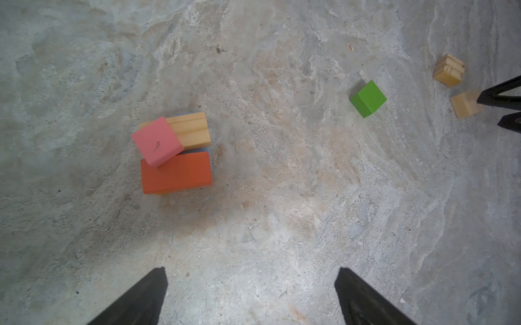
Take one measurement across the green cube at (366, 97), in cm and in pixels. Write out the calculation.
Real size ≈ 3.1 cm
Edge pixels: (360, 90), (377, 109)
Apparent size = sqrt((377 - 360)^2 + (109 - 90)^2) = 25 px
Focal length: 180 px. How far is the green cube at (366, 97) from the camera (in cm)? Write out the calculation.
Depth = focal length * real size / apparent size = 180 * 3.1 / 25 = 22.3 cm
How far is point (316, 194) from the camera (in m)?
0.216
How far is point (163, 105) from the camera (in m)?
0.202
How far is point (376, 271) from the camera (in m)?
0.215
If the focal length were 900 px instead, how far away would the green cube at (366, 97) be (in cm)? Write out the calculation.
Depth = focal length * real size / apparent size = 900 * 3.1 / 25 = 111.6 cm
